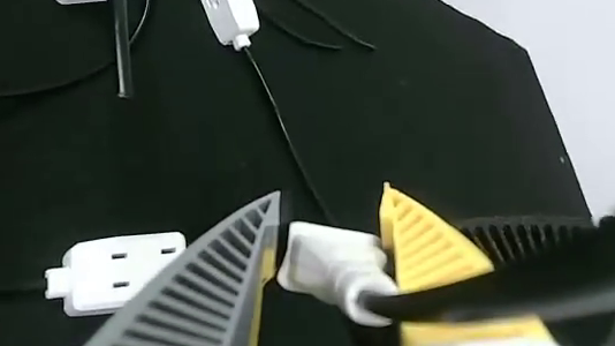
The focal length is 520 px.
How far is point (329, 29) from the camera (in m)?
0.443
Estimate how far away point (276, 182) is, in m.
0.329
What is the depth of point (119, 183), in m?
0.259
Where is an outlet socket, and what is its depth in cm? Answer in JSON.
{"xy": [116, 272], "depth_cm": 22.3}
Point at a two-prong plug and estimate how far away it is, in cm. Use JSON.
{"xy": [324, 260], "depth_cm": 10.3}
